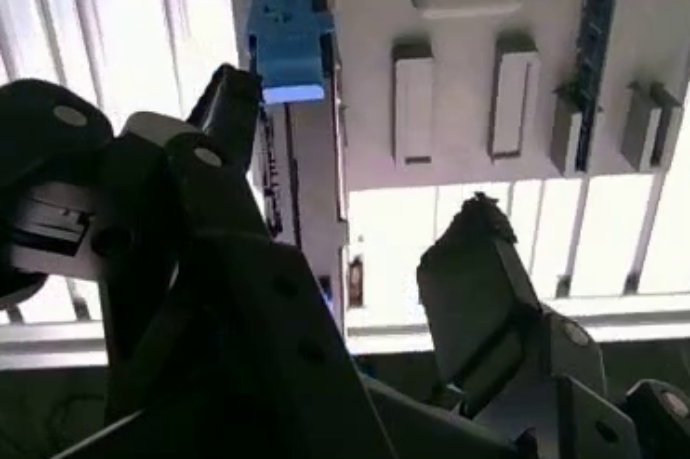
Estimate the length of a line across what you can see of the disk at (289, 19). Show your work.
True size ≈ 2.3 cm
Edges: (247, 23), (331, 17)
Apparent size = √((331 - 247)² + (23 - 17)²) = 84 px
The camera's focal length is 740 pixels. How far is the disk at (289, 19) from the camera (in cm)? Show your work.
Depth = focal length × true size / apparent size = 740 × 2.3 / 84 = 20.3 cm
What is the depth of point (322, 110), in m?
0.190
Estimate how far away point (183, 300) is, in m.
0.098
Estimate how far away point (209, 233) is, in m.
0.095
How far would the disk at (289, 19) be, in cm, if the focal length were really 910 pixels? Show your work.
Depth = focal length × true size / apparent size = 910 × 2.3 / 84 = 24.9 cm
